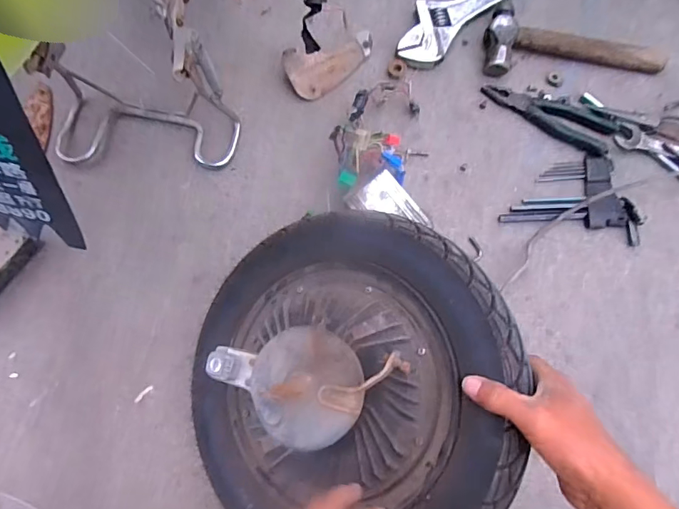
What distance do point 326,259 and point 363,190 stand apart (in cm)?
14.7

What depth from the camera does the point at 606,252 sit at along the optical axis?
65.3 centimetres

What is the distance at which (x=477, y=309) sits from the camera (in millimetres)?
428

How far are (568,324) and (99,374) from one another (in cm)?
61.2

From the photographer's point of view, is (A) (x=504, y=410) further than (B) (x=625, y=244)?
No

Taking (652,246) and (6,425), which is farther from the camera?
(652,246)

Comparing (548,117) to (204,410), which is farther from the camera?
(548,117)

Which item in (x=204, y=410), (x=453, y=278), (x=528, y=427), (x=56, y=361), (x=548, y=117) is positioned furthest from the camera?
(x=548, y=117)

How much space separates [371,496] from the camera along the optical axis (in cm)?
43.3

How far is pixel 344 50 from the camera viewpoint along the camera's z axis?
70.3 centimetres

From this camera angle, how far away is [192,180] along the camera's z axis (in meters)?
0.664

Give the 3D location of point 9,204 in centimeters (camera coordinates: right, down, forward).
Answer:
(-26.1, -3.9, 36.3)

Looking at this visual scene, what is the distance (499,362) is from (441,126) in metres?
0.395

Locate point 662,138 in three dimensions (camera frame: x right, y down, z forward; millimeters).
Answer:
(441, -159, 676)

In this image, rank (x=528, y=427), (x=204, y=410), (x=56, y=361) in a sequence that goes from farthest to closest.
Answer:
(x=56, y=361) → (x=204, y=410) → (x=528, y=427)

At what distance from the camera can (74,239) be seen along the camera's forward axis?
38.4 cm

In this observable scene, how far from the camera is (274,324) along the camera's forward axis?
51.6 cm

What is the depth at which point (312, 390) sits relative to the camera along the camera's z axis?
43.5 cm

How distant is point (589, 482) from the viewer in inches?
13.81

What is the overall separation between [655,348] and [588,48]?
42.1 cm

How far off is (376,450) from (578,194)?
0.454 meters

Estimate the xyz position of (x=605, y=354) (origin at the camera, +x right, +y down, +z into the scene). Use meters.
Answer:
(0.336, 0.127, 0.622)

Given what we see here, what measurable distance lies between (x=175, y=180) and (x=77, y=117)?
0.174 metres
